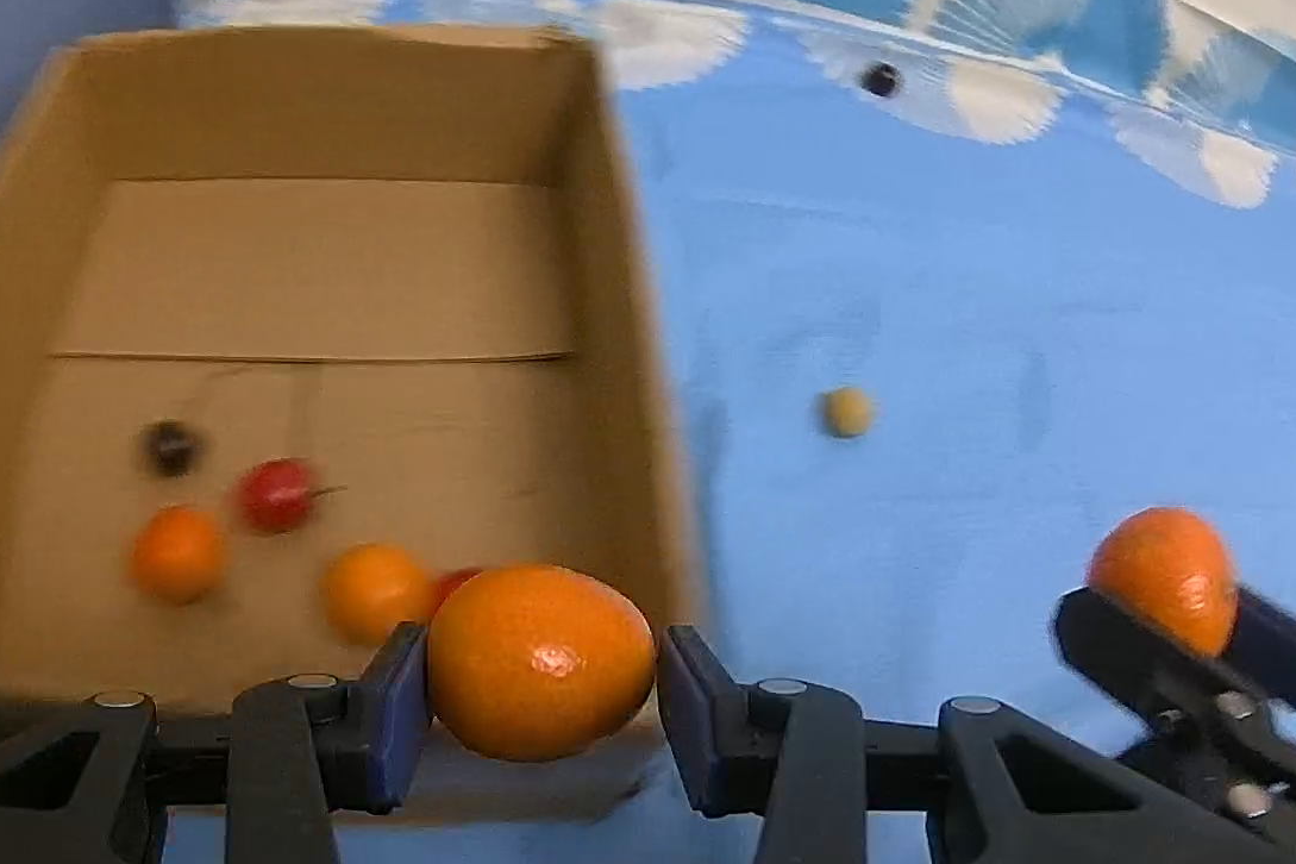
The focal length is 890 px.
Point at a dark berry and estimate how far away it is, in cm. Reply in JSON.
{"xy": [169, 450], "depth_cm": 35.9}
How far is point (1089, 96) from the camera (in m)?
0.683
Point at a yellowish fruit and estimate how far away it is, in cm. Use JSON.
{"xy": [844, 408], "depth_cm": 44.5}
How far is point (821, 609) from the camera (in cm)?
39.3
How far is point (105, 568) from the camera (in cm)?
34.1
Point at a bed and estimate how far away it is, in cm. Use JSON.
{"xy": [1109, 300], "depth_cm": 53.7}
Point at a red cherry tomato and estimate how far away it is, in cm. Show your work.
Position in the image: (277, 493)
Edges: (250, 469), (305, 523)
Apparent size = √((305 − 250)² + (523 − 469)²) = 77 px
Actual size ≈ 3.2 cm
Depth = focal length × actual size ÷ apparent size = 890 × 3.2 ÷ 77 = 37.0 cm
